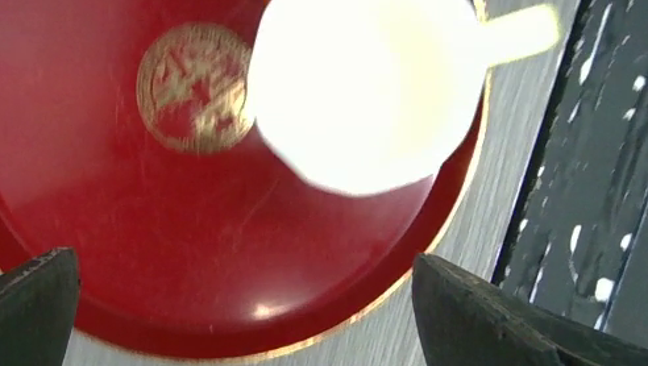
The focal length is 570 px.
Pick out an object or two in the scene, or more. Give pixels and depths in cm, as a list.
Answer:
- pale yellow cup (366, 71): 20.4 cm

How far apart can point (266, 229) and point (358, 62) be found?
14.5 centimetres

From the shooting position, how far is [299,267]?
32.6 cm

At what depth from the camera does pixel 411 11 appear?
0.202 meters

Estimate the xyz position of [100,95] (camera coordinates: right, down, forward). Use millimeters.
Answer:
(-126, -50, 310)

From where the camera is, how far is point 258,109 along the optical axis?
203mm

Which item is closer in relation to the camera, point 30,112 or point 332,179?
point 332,179

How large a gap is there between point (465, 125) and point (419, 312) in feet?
0.278

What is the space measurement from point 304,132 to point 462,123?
0.055 meters

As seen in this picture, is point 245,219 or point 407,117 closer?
point 407,117

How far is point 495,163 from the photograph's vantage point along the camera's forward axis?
32.8 cm

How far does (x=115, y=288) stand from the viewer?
1.054 ft

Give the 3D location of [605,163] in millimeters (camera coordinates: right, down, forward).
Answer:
(151, -10, 329)

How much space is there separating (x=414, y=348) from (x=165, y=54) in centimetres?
22.1

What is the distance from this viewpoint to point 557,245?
1.096 feet

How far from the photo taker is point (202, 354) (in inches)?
12.10

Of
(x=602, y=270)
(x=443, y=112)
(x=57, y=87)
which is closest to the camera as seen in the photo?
(x=443, y=112)

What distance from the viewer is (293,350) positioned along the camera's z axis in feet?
1.101
